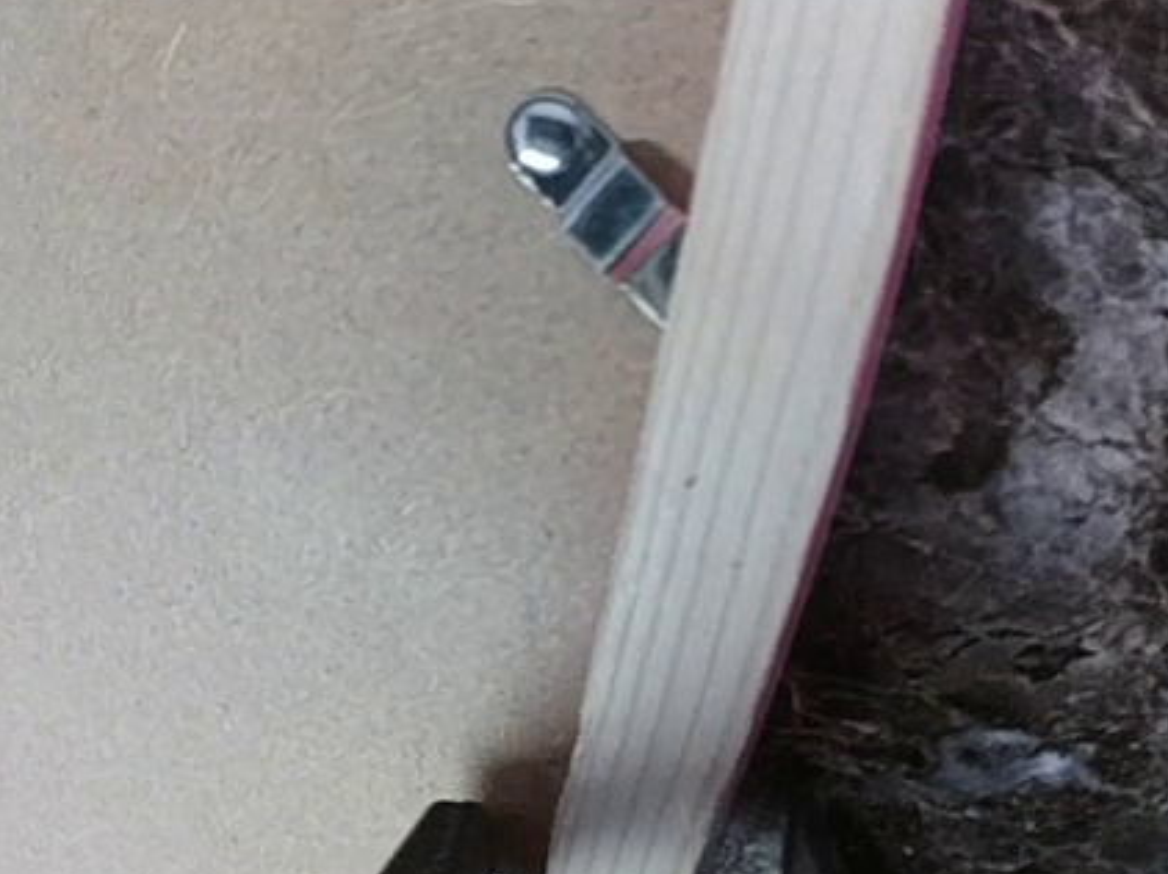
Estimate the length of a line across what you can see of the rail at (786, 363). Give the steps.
True size ≈ 1.6 cm
Edges: (664, 337), (870, 381)
Size in the image = √((870 − 664)² + (381 − 337)²) = 211 px
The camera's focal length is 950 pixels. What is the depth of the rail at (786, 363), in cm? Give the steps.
Depth = focal length × true size ÷ size in the image = 950 × 1.6 ÷ 211 = 7.2 cm
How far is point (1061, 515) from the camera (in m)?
0.079
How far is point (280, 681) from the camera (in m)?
0.105
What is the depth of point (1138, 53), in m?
0.068
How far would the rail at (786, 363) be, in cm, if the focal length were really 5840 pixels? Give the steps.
Depth = focal length × true size ÷ size in the image = 5840 × 1.6 ÷ 211 = 44.3 cm
